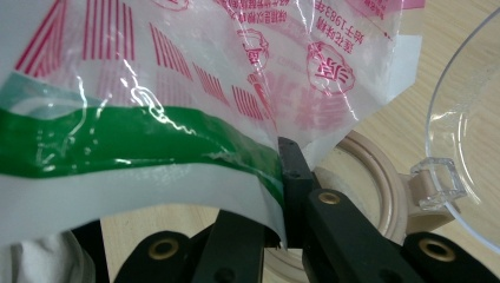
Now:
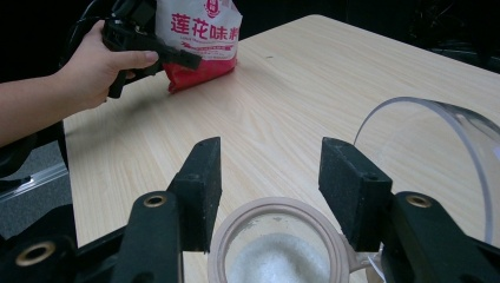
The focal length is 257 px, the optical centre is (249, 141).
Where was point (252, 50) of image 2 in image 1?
out of view
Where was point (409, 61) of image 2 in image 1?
out of view
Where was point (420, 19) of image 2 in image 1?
out of view
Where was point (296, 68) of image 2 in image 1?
out of view
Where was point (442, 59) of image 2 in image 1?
out of view
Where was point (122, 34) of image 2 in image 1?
out of view
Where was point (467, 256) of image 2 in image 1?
on the gripper
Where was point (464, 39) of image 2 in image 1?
out of view
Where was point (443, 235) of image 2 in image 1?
on the gripper
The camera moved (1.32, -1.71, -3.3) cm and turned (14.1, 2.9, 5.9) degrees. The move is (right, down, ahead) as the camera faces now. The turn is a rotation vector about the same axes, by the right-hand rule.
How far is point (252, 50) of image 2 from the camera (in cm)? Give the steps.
Match in image 1: out of view, so can't triangulate
Depth: about 53.2 cm
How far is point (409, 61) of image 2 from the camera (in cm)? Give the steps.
Match in image 1: out of view, so can't triangulate
Depth: about 43.7 cm
